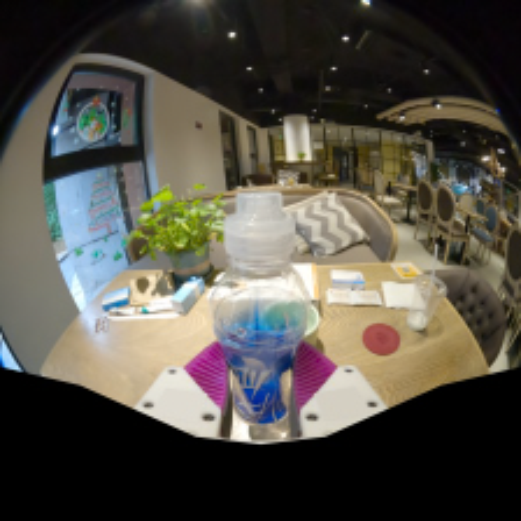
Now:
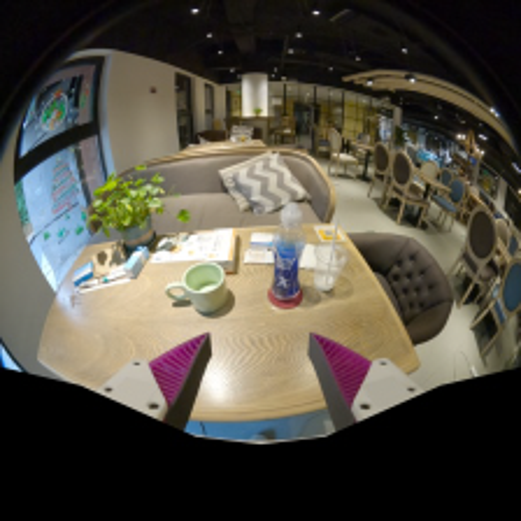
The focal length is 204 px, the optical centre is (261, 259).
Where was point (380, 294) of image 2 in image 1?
[463, 327]
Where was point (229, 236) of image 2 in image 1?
[309, 272]
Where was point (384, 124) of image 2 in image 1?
[419, 162]
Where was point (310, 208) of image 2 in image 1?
[370, 249]
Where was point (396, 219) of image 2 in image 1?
[443, 259]
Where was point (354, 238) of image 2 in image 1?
hidden
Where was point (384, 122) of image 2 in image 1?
[419, 159]
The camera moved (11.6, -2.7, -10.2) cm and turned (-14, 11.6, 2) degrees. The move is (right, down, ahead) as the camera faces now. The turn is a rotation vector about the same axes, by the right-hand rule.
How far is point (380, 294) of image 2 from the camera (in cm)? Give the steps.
Match in image 1: (463, 327)
Lens distortion: too large to triangulate
Depth by eye ≈ 51.4 cm
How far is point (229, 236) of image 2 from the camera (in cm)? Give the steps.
Match in image 1: (309, 272)
Lens distortion: small
Without the rotation = (309, 272) rotated by (14, -11.6, -2) degrees = (267, 221)
Disparity in x = 267 - 229 = 38 px
Pixels from centre = 267 - 261 = 6 px
Depth = (focal length · move right - pixels from centre · move ahead) / disparity = (204 · 11.6 - 6 · (-10.2)) / 38 = (2366.4 - (-61.2)) / 38 = 2427.6 / 38 = 63.9 cm
